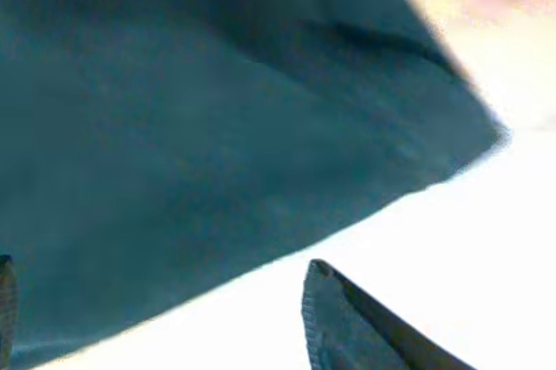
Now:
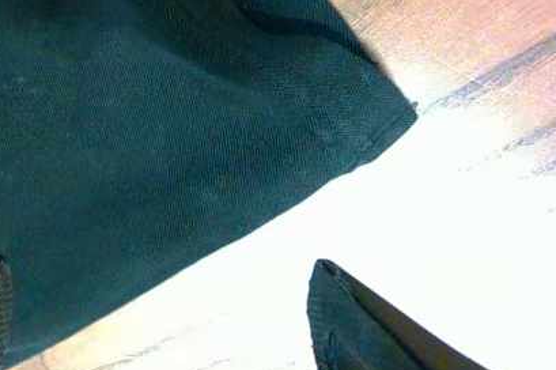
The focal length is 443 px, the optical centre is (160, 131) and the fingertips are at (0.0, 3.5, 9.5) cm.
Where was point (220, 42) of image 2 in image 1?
[304, 51]
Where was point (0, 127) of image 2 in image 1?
[72, 125]
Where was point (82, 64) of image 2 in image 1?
[161, 66]
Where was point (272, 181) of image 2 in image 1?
[346, 195]
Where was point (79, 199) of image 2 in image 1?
[146, 201]
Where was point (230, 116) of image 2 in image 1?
[309, 128]
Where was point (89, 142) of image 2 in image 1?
[161, 145]
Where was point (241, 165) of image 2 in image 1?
[315, 177]
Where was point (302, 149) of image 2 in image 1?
[381, 165]
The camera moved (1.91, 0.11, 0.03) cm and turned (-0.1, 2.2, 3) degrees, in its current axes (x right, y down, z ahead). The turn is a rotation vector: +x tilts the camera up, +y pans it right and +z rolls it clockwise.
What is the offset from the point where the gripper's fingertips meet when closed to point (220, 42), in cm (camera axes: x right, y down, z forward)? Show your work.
Same point in image 1: (304, 51)
Lens distortion: small
With the camera's turn undone = (304, 51) rotated by (0.1, -2.2, -3) degrees = (281, 44)
Disparity in x = 281 - 220 = 61 px
Pixels from centre = 281 - 160 = 121 px
Depth = (focal length × move right - pixels from centre × move ahead) / disparity = (443 × 1.91 - 121 × 0.03) / 61 = (846.13 - 3.63) / 61 = 842.5 / 61 = 13.8 cm
Right of the camera = (x - centre x) × depth / focal length = (220 - 160) × 13.8 / 443 = 1.9 cm
Down from the camera = (y - centre y) × depth / focal length = (42 - 131) × 13.8 / 443 = -2.8 cm
From the fingertips = (right, down, depth) - fingertips = (1.9, -2.8, 13.8) - (0.0, 3.5, 9.5) = (1.9, -6.3, 4.3) cm
Is that point where the fingertips would close? no
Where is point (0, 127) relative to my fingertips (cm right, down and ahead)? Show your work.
Same point in image 1: (72, 125)
Lens distortion: small
With the camera's turn undone = (72, 125) rotated by (0.1, -2.2, -3) degrees = (54, 129)
Disparity in x = 54 - 0 = 54 px
Pixels from centre = 54 - 160 = -106 px
Depth = (focal length × move right - pixels from centre × move ahead) / disparity = (443 × 1.91 - (-106) × 0.03) / 54 = (846.13 - (-3.18)) / 54 = 849.31 / 54 = 15.7 cm
Right of the camera = (x - centre x) × depth / focal length = (0 - 160) × 15.7 / 443 = -5.7 cm
Down from the camera = (y - centre y) × depth / focal length = (127 - 131) × 15.7 / 443 = -0.1 cm
From the fingertips = (right, down, depth) - fingertips = (-5.7, -0.1, 15.7) - (0.0, 3.5, 9.5) = (-5.7, -3.6, 6.2) cm
Is that point where the fingertips would close? no
